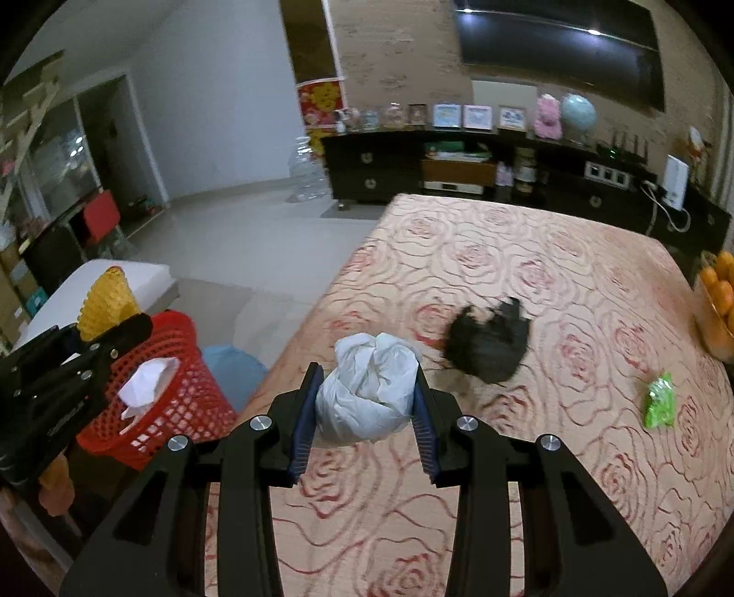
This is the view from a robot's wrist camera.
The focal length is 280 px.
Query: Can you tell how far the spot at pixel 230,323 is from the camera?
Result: 39.1 in
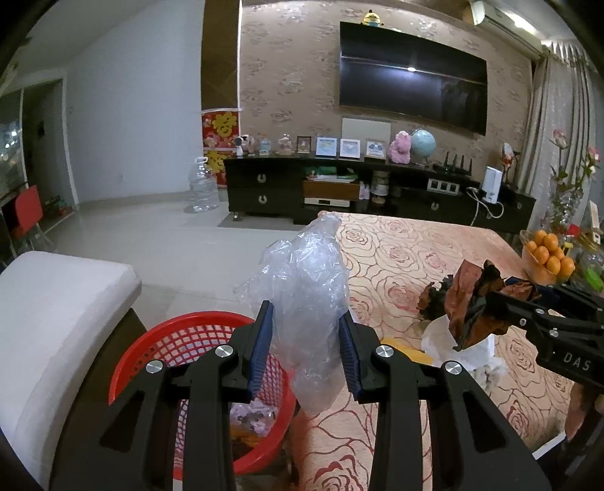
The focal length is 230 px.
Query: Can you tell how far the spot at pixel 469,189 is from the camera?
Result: 48.5 in
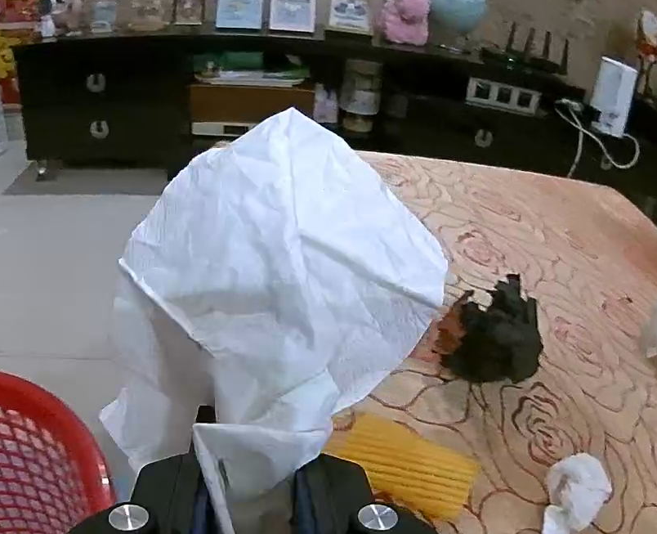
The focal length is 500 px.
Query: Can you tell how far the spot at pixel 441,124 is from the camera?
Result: 54.4 in
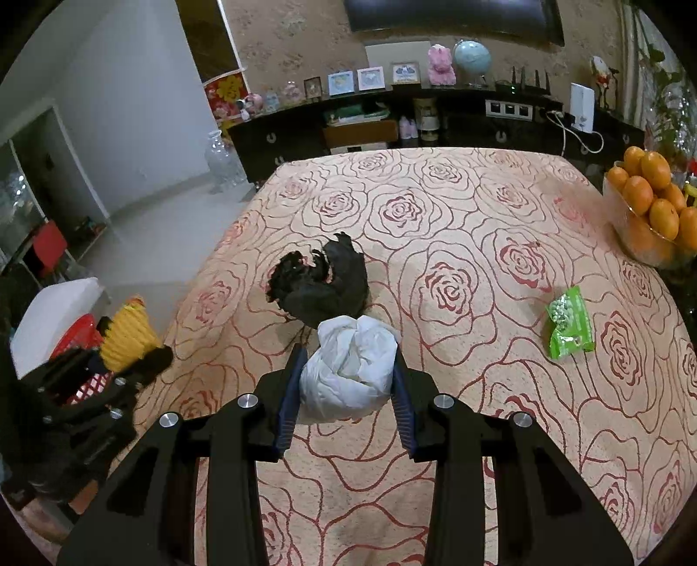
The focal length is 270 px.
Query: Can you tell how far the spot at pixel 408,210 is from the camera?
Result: 13.2 in
